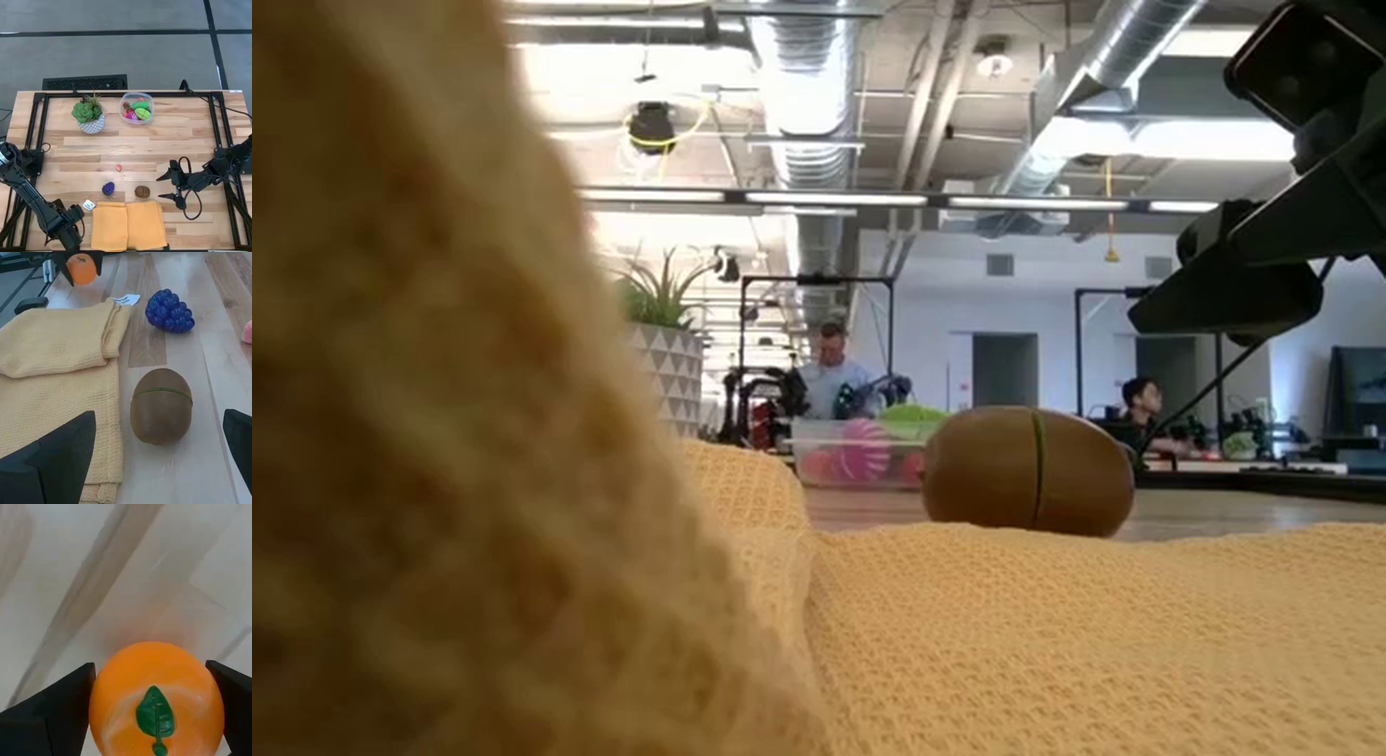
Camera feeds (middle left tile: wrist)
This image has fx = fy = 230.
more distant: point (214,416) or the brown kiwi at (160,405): point (214,416)
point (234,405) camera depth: 0.21m
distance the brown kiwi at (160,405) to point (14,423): 0.15m
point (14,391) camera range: 0.27m
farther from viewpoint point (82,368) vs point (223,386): point (82,368)
